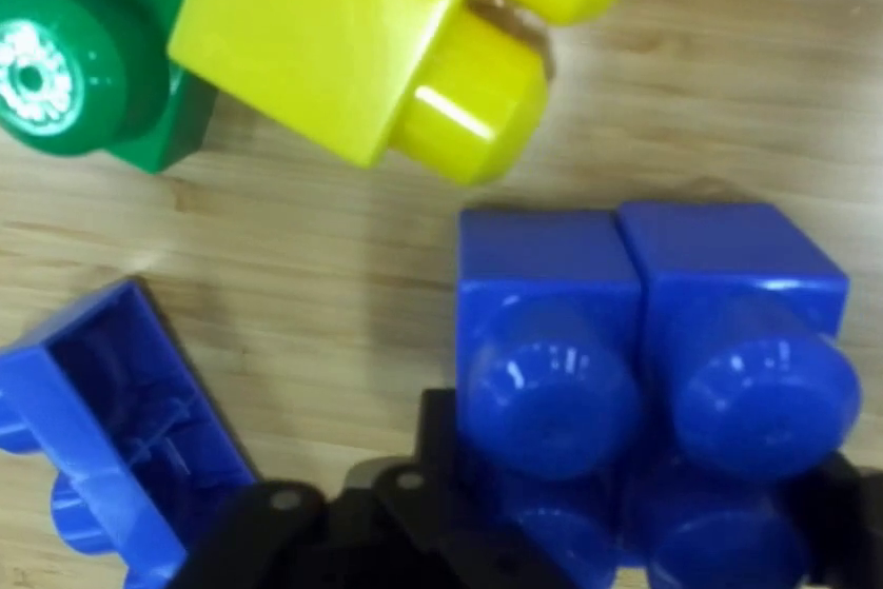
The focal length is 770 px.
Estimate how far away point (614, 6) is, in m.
0.145
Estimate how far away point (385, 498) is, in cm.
11.8
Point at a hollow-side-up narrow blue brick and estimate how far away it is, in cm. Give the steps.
Location: (144, 421)
Opposite edges: (50, 496), (208, 398)
Apparent span = √((208 - 50)² + (496 - 398)²) = 186 px
Actual span ≈ 4.3 cm
Depth = focal length · actual span / apparent span = 770 · 4.3 / 186 = 17.8 cm
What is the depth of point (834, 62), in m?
0.145
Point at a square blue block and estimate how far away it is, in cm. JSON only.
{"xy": [551, 381], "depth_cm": 12.3}
